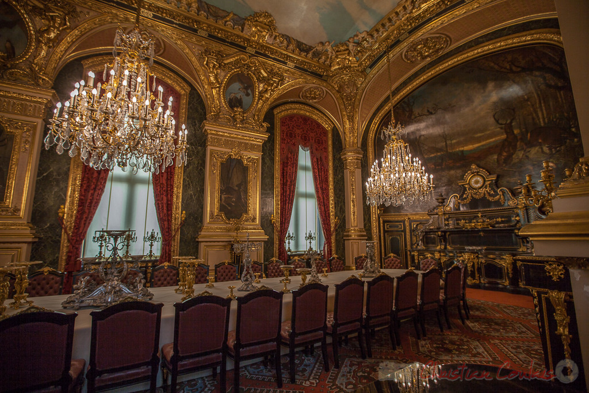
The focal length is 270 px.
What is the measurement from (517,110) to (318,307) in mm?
7565

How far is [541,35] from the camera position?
6.07m

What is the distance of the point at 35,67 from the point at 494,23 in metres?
9.82

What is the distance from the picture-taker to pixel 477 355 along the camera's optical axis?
321 centimetres

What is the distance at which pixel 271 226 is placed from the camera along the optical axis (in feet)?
24.6

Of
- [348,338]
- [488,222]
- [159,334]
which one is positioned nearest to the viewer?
[159,334]

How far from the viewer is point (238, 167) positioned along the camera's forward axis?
6855 mm

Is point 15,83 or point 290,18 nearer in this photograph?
point 15,83

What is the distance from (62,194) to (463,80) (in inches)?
407

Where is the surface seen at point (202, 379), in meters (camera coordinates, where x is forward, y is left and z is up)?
(2.77, 0.96, -1.89)

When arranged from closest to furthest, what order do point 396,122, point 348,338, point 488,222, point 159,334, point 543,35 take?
point 159,334 → point 348,338 → point 543,35 → point 488,222 → point 396,122

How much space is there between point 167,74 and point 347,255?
709 centimetres

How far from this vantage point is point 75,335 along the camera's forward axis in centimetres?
214

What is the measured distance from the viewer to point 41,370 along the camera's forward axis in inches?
68.7

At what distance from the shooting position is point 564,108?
599 cm

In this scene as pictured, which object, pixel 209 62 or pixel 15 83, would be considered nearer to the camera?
pixel 15 83

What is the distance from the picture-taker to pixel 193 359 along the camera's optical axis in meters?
2.27

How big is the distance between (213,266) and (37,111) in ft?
14.5

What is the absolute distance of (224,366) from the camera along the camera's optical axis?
7.82ft

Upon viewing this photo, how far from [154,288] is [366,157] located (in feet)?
24.9

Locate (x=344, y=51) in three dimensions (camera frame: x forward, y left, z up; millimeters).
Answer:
(7371, -1387, 3995)

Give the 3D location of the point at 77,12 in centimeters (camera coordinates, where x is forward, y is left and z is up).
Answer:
(505, 410, 348)
